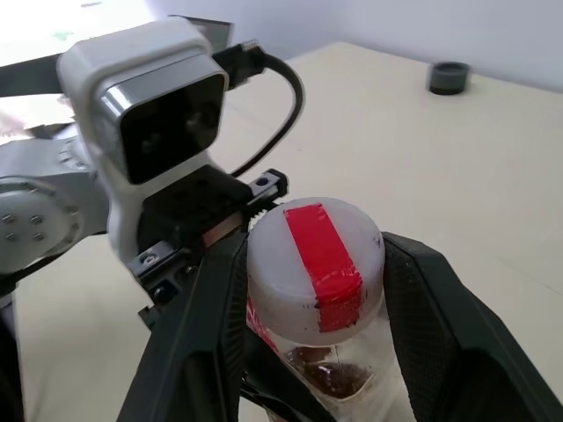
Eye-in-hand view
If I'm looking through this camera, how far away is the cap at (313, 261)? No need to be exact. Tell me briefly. The cap at (313, 261) has a depth from the camera of 9 centimeters.
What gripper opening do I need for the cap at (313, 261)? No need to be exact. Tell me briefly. The cap at (313, 261) is approximately 3 centimeters in width.
